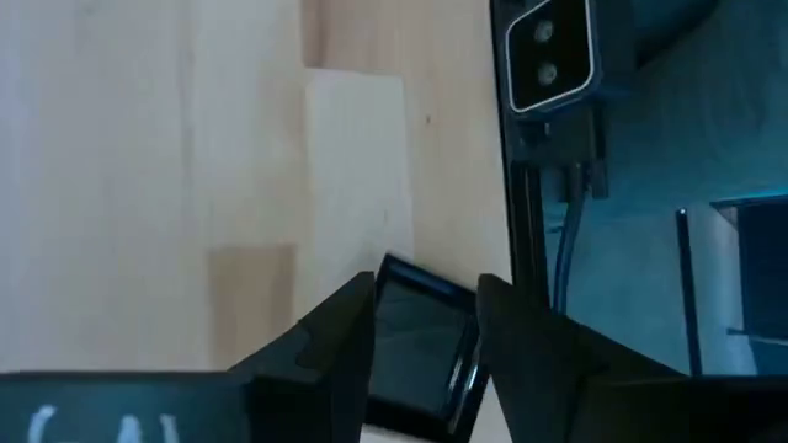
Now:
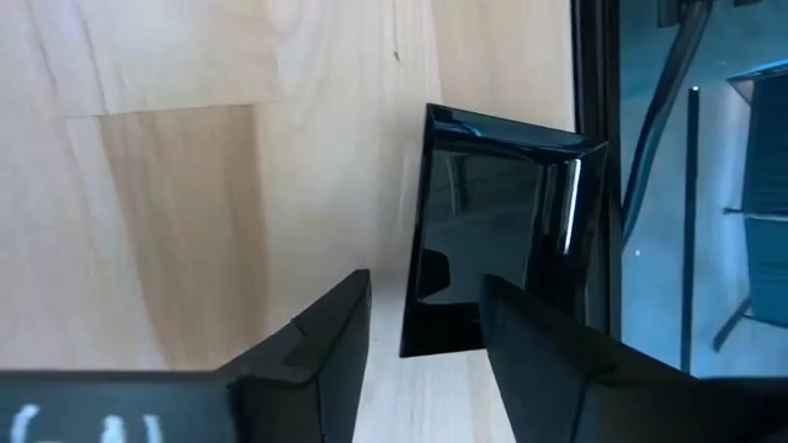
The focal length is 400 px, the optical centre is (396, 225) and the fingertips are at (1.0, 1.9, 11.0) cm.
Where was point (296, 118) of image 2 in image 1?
[317, 253]
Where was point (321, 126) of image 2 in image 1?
[332, 258]
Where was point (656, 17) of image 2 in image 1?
[557, 195]
